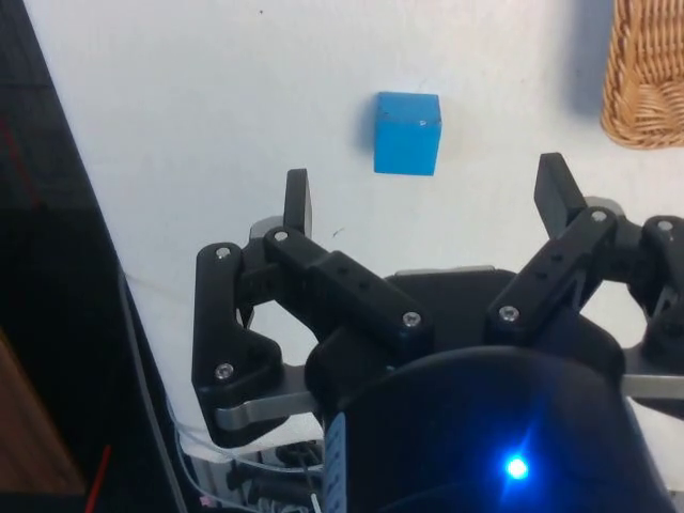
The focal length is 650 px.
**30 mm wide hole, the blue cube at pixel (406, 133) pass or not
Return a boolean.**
false

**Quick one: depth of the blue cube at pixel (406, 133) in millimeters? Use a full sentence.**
The distance from the camera to the blue cube at pixel (406, 133) comes out to 510 mm.

